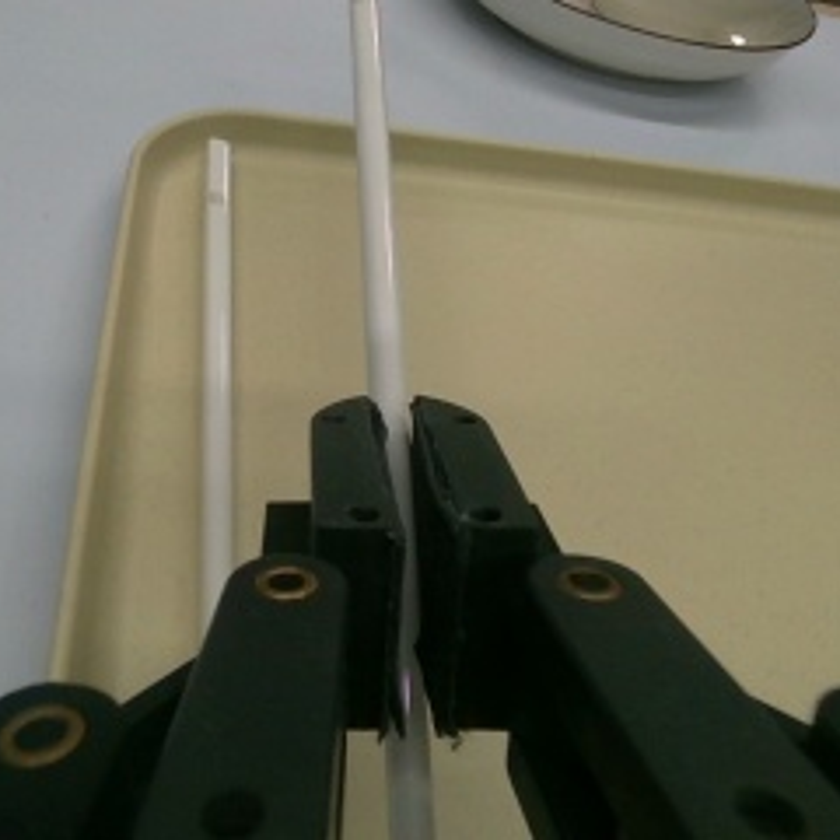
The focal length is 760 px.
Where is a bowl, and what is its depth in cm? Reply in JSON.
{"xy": [652, 40], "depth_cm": 29.1}
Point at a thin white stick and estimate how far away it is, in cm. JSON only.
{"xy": [411, 778], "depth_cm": 8.7}
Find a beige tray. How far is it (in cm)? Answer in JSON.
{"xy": [750, 355], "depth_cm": 21.6}
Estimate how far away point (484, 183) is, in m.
0.246
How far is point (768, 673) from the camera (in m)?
0.150
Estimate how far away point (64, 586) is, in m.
0.123
